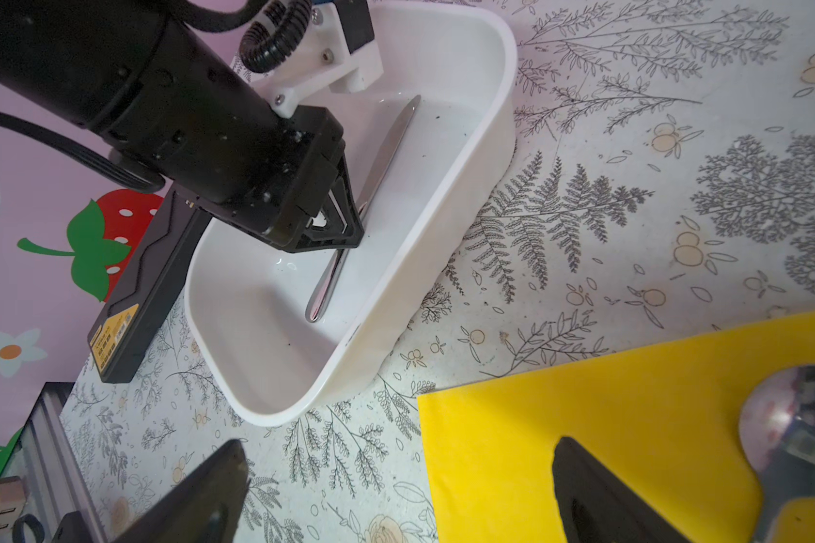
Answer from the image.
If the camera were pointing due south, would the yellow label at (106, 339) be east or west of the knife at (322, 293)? east
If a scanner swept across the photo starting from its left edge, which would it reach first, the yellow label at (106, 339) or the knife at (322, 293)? the yellow label
